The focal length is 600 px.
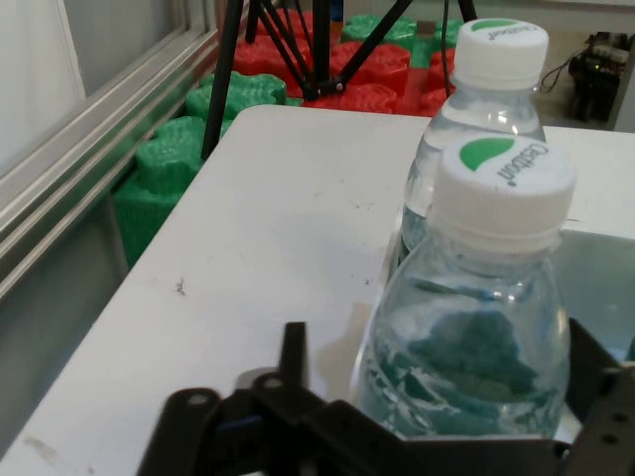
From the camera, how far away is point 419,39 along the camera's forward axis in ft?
3.313

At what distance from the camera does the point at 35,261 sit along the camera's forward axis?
0.514 m

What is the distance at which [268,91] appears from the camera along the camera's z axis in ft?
2.596

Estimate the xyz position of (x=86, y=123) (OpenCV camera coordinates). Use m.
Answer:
(-0.242, -0.119, 0.633)

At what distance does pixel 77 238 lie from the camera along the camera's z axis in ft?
2.396

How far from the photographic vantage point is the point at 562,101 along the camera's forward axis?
1950 mm

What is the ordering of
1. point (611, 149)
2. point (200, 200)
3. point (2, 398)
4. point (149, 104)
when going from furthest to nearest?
point (149, 104) > point (2, 398) > point (611, 149) > point (200, 200)

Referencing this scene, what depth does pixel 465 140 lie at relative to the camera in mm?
154

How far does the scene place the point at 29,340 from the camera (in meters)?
0.658

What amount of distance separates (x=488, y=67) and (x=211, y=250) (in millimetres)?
263

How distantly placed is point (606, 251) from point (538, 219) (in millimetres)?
203

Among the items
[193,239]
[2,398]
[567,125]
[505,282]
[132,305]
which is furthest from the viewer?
[567,125]

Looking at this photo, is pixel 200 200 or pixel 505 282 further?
pixel 200 200

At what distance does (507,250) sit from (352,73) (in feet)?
2.148

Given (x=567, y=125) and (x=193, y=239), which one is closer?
(x=193, y=239)

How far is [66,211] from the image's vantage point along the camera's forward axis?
55.8cm

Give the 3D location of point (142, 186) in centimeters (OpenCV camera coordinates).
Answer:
(-19.5, -5.6, 67.0)

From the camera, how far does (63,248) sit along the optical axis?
0.704 metres

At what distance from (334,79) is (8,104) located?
1.236 ft

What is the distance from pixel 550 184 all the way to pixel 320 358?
23.3cm

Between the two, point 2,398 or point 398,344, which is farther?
point 2,398

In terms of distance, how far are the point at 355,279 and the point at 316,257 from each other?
3.6 centimetres

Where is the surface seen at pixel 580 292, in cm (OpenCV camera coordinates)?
(14.5, 3.0, 33.3)
